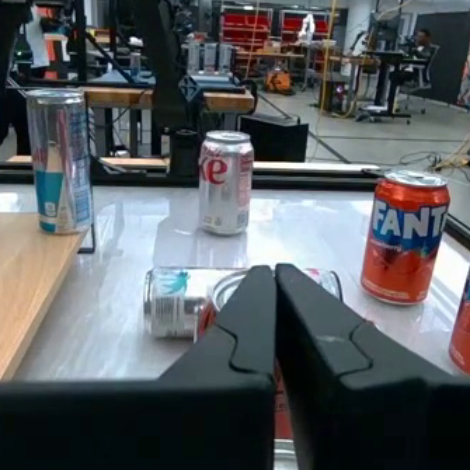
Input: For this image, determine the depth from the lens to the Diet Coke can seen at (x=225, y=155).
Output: 0.54 m
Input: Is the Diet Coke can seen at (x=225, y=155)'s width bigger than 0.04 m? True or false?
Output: true
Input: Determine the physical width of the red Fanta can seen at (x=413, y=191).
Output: 0.06 m
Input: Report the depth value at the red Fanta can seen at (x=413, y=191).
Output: 0.41 m
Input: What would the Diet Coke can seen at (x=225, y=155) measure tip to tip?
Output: 0.12 m
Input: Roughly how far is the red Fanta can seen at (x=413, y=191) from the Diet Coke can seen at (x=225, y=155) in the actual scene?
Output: 0.22 m
